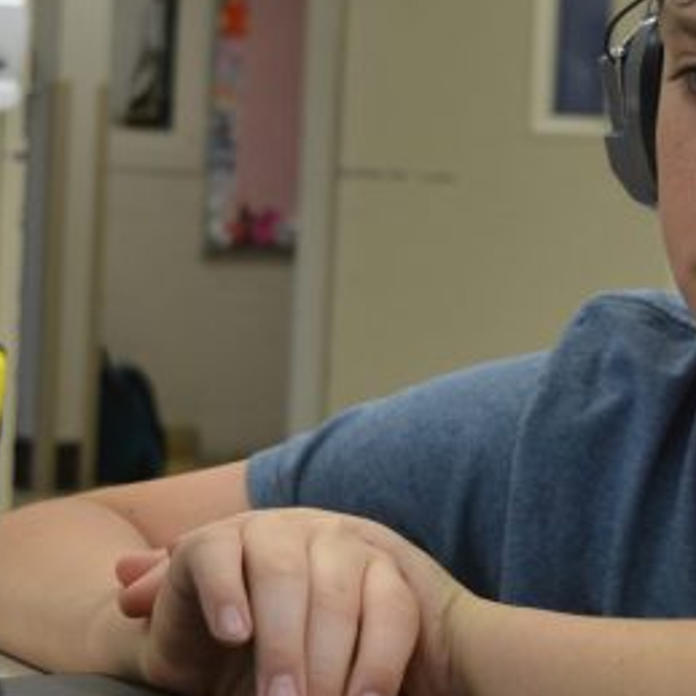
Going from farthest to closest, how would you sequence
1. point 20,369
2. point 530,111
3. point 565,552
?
point 20,369 > point 530,111 > point 565,552

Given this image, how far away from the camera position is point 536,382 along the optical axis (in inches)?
46.5

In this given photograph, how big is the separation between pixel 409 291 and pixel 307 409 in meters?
0.42

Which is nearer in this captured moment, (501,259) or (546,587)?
(546,587)

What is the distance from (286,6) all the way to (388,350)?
2.76 meters

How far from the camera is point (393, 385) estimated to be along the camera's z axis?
4.57 metres

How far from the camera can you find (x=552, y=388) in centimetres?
115

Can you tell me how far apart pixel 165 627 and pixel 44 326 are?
522cm

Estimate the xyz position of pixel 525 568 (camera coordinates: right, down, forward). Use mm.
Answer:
(92, 115, 1126)

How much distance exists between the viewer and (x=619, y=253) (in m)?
4.21

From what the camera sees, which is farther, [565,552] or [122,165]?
[122,165]

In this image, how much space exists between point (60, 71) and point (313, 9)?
4.92ft

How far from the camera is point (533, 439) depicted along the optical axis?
1139mm

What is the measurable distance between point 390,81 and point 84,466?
194cm

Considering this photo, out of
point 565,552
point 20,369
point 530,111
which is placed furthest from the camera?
point 20,369

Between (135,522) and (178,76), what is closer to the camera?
(135,522)

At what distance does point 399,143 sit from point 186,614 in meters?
3.70

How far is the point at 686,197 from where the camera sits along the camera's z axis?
93 centimetres

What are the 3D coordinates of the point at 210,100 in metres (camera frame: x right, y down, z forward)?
(-0.44, -0.79, 6.96)

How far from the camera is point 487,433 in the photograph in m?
1.19

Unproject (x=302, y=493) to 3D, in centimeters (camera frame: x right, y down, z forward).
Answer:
(-3, 8, 123)

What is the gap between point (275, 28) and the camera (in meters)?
7.08

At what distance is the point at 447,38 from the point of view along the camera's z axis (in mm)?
4465
